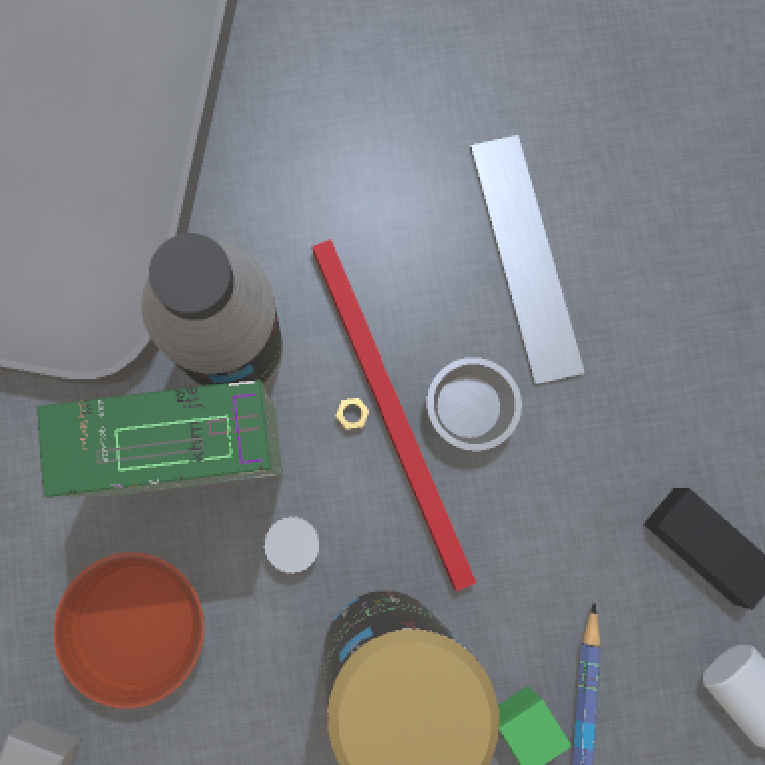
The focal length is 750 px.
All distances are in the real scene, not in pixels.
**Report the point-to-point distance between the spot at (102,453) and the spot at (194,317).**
roughly 7 centimetres

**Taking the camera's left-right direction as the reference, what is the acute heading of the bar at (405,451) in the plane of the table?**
roughly 67 deg

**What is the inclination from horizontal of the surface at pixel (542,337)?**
roughly 0 deg

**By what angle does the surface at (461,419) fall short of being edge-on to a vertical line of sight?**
roughly 90 deg

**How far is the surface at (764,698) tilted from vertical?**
roughly 90 deg

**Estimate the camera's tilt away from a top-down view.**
roughly 10 deg

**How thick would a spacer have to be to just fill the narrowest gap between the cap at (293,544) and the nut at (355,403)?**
roughly 5 centimetres

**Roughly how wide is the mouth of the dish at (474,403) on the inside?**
roughly 4 centimetres

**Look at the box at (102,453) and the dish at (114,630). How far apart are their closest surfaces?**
roughly 3 centimetres

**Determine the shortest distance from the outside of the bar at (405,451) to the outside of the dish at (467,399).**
roughly 1 centimetre

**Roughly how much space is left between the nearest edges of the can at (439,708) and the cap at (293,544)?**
roughly 3 centimetres

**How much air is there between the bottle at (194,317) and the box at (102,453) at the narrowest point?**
roughly 1 centimetre

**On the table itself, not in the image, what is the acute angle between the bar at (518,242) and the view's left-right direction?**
roughly 76 deg

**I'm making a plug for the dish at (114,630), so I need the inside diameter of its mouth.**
roughly 7 centimetres

